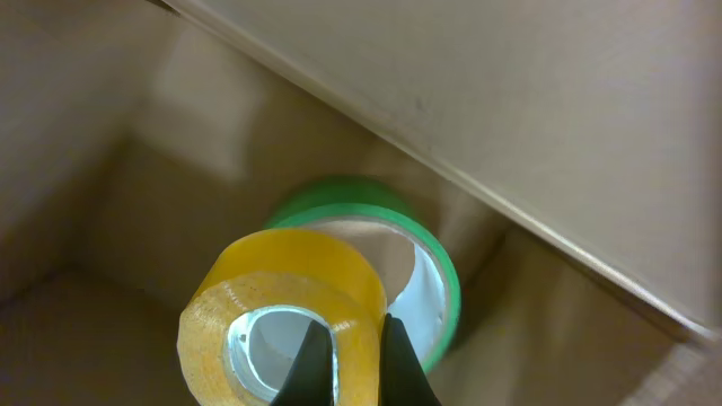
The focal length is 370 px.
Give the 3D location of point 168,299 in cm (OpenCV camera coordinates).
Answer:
(-9.6, 5.0, 18.5)

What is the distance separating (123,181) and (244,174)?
0.179 ft

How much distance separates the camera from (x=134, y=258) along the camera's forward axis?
178 millimetres

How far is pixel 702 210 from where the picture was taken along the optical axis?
198mm

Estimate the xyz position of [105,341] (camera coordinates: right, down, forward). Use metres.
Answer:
(-0.113, 0.062, 0.162)

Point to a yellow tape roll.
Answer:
(282, 276)

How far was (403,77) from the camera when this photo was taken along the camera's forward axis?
16.5 cm

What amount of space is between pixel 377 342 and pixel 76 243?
6.43 inches

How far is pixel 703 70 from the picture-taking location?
0.176m

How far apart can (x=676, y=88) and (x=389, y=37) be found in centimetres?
14.4

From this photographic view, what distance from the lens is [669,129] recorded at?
0.183 metres

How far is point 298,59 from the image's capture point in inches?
6.23

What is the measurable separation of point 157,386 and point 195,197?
8.5 cm

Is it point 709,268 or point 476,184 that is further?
point 709,268

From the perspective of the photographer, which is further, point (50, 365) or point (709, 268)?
point (709, 268)

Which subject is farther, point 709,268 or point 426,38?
point 709,268

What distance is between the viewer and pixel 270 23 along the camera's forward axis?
0.153 metres

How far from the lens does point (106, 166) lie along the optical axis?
16.4 cm
